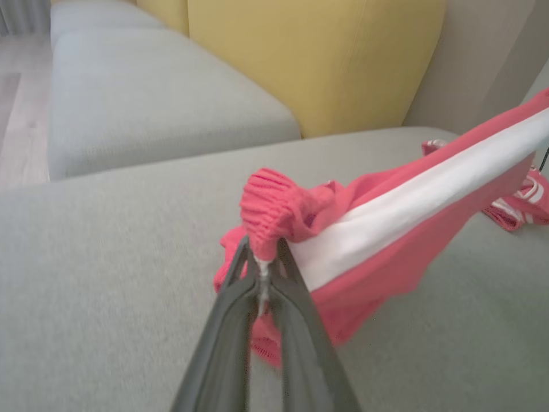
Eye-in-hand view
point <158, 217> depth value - 0.318 meters
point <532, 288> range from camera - 0.319 meters
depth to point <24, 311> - 0.216 meters
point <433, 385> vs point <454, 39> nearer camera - point <433, 385>
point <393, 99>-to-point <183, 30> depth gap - 0.686 meters
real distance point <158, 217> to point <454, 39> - 0.821 meters
